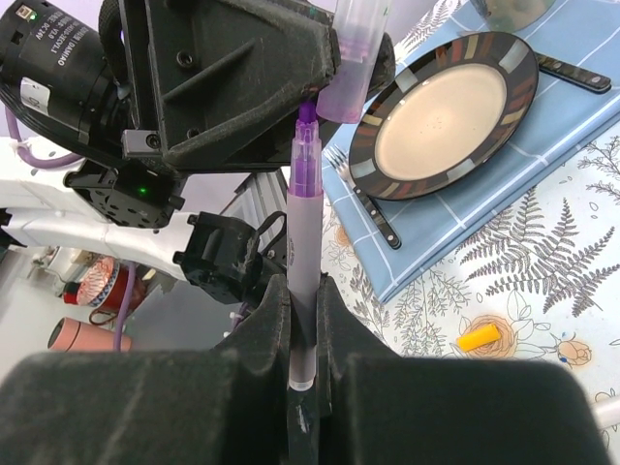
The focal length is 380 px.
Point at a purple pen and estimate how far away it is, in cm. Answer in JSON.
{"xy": [304, 201], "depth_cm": 11.0}
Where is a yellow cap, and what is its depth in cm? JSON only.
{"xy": [487, 334], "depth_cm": 28.9}
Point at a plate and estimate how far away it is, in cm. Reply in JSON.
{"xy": [450, 110], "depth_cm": 42.4}
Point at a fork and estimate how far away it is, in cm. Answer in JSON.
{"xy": [334, 155], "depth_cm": 54.7}
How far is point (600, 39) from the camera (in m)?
0.35
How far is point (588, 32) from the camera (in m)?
0.36
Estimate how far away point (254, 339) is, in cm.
8.6
